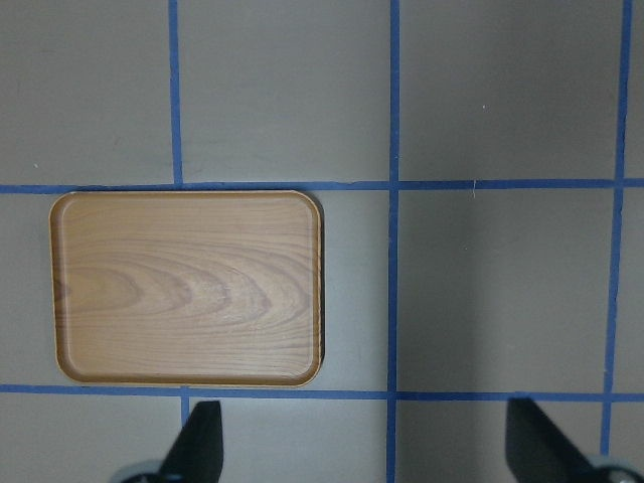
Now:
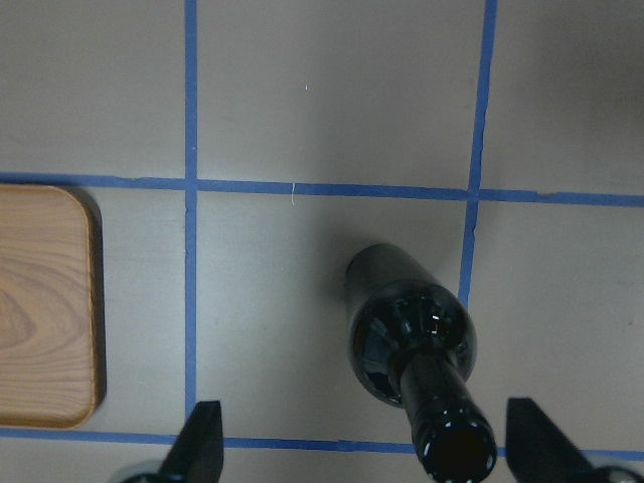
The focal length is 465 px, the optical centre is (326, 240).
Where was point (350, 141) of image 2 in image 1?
[519, 146]
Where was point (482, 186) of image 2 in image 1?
[626, 176]
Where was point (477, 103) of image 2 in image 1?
[617, 111]
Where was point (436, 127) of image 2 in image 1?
[586, 131]
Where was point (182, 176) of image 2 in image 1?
[387, 179]
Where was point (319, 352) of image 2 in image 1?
[497, 316]
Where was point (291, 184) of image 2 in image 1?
[472, 181]
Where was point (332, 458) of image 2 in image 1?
hidden
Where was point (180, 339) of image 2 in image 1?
[384, 309]
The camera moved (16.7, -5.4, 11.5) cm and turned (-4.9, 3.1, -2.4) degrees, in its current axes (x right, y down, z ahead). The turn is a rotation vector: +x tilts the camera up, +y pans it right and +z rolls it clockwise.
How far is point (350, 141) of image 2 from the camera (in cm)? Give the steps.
Same point in image 1: (519, 146)
Lens distortion: small
Without the rotation = (519, 146) rotated by (4.9, -3.1, 2.4) degrees = (498, 114)
Parallax in x = 498 - 350 = 148 px
Pixels from centre = 498 - 326 = 172 px
Depth = (focal length * move right - pixels from centre * move ahead) / parallax = (465 * 16.7 - 172 * 11.5) / 148 = (7765.5 - 1978) / 148 = 5787.5 / 148 = 39.1 cm
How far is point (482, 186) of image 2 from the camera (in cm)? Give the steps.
Same point in image 1: (626, 176)
Lens distortion: small
Without the rotation = (626, 176) rotated by (4.9, -3.1, 2.4) degrees = (599, 150)
Parallax in x = 599 - 482 = 117 px
Pixels from centre = 599 - 326 = 273 px
Depth = (focal length * move right - pixels from centre * move ahead) / parallax = (465 * 16.7 - 273 * 11.5) / 117 = (7765.5 - 3139.5) / 117 = 4626 / 117 = 39.5 cm
